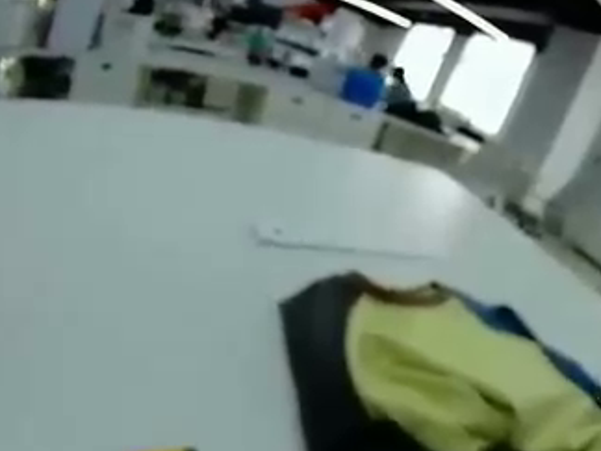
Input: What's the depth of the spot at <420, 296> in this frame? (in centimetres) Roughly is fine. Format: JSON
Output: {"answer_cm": 43}
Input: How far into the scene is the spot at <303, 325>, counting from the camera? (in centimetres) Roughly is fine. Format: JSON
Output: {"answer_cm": 34}
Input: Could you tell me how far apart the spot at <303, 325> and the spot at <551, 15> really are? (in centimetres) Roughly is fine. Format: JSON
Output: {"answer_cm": 491}
